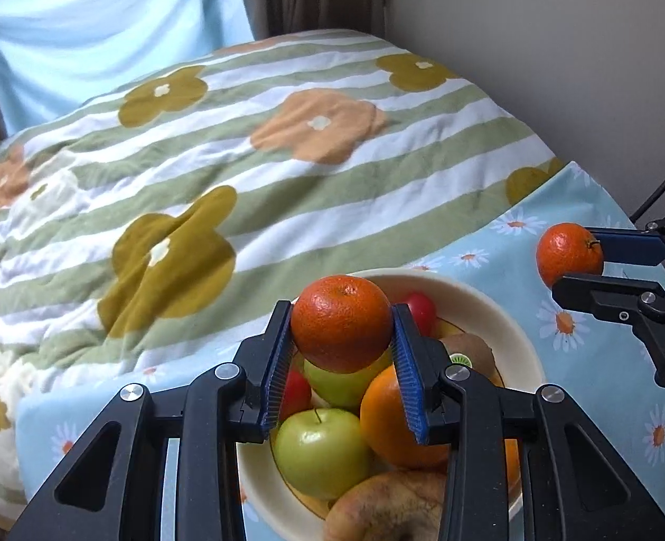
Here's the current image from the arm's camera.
How far is the spot at pixel [426, 357] away from the spot at pixel [186, 411] (millimetres)? Reply in plain English. Around 65 millimeters, point to point.
Please report the distance between the lens and the spot at pixel [199, 24]. Use millimetres. Reply in plain English. 916 millimeters.
distance from the spot at pixel [245, 396] to the spot at pixel [199, 24] (millimetres)? Reply in plain English. Close to 1372 millimeters.
When you look at this picture and think about how far things are from the camera, which would you say is nearer, the spot at pixel [426, 357] or the spot at pixel [186, 411]? Reply in plain English. The spot at pixel [186, 411], I think.
